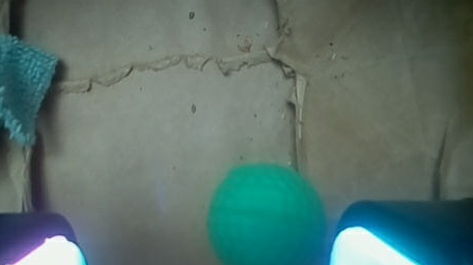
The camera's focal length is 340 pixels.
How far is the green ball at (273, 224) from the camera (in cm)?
10.9
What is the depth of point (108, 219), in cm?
13.2
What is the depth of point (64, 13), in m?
0.13
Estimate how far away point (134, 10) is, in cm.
13.3
